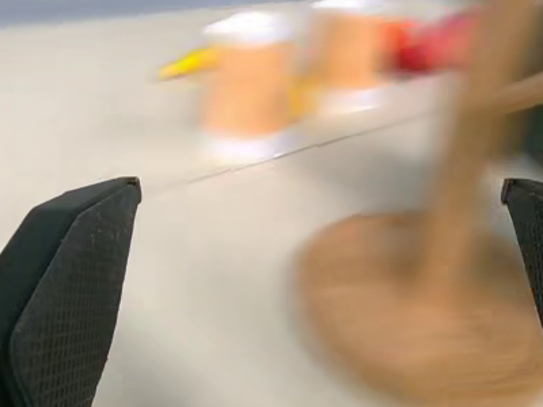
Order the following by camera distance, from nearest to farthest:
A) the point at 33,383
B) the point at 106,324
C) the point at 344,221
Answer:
the point at 33,383, the point at 106,324, the point at 344,221

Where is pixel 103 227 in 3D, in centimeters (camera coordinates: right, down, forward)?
(-2.6, 0.4, 8.4)

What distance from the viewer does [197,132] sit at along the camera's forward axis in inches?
15.85

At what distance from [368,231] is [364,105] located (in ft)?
0.66

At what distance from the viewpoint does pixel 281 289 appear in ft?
0.87

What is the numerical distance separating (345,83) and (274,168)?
0.420 ft

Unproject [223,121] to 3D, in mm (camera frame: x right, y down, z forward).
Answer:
(-33, -56, 363)

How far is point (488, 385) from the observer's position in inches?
8.45

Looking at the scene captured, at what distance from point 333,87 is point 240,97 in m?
0.13

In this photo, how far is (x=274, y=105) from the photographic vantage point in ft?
1.18

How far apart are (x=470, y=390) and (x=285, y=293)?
91 mm

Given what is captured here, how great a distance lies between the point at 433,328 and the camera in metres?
0.23

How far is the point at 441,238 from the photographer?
0.736 ft

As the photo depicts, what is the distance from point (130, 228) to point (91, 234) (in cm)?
1.8

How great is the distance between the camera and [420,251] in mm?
236

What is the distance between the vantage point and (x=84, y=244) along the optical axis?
77 millimetres

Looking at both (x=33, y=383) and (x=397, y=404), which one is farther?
(x=397, y=404)

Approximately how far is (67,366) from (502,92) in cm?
16.5

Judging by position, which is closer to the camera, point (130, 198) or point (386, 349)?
point (130, 198)

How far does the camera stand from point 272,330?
0.795 feet

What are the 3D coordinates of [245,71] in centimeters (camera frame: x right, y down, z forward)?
(-1.7, -8.6, 34.1)

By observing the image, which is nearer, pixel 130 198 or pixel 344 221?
pixel 130 198

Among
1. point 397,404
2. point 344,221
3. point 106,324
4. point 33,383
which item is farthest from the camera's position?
point 344,221
